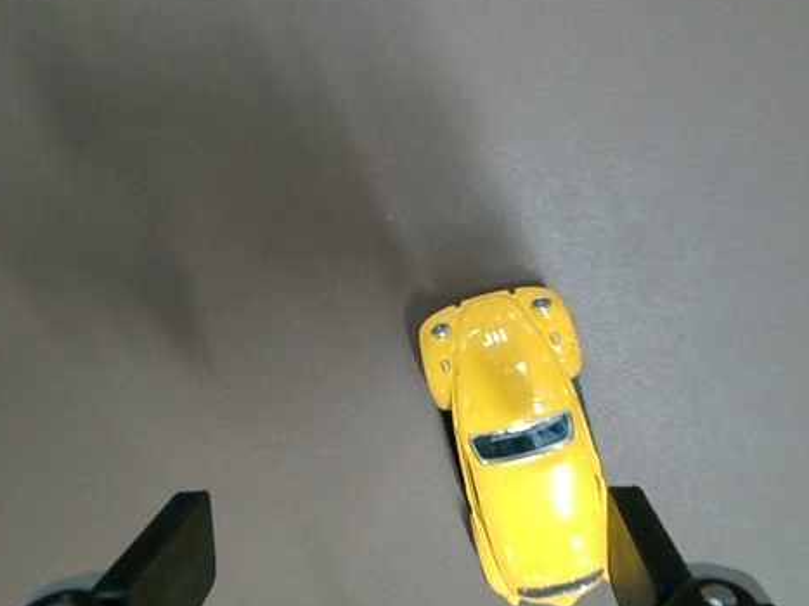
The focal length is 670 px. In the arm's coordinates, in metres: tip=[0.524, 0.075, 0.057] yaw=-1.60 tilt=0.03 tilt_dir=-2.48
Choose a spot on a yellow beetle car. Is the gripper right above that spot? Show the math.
Yellow beetle car: at (522, 459)
Going straight down, the gripper lands at: (418, 417)
Error right in the picture: about 0.028 m
Error up in the picture: about 0.002 m
Picture right, in the arm's axes = (cos(yaw), sin(yaw)) = (cos(-1.60), sin(-1.60)) = (-0.029, -1.000)
Picture up, in the arm's axes = (-sin(yaw), cos(yaw)) = (1.000, -0.029)
Move = error right * picture right + error up * picture up = 0.028 * (-0.029, -1.000) + 0.002 * (1.000, -0.029) = (0.001, -0.028) m
Target = tip + move = (0.524, 0.075) + (0.001, -0.028) = (0.525, 0.047) m
Length of the move = sqrt(0.001^2 + (-0.028)^2) = 0.028 m
Lined up (within 0.02 m)? 0.028 >= 0.02, so no
